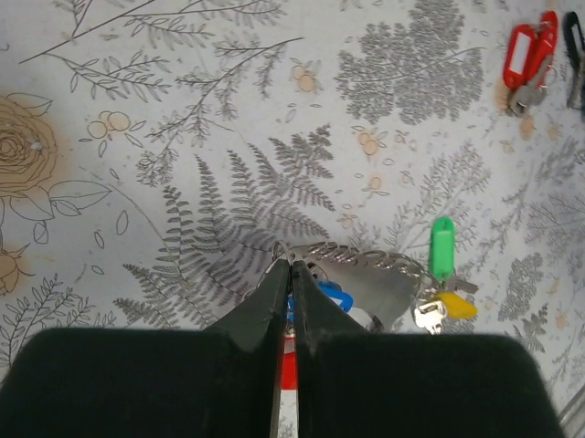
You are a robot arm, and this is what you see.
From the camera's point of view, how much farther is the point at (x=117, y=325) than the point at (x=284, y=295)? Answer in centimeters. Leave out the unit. 7.2
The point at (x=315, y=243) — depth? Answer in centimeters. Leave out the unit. 22.6
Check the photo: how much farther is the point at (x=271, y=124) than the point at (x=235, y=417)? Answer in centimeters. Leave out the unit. 15.7
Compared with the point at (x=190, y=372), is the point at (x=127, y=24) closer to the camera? No.
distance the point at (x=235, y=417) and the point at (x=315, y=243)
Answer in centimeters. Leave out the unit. 18.1
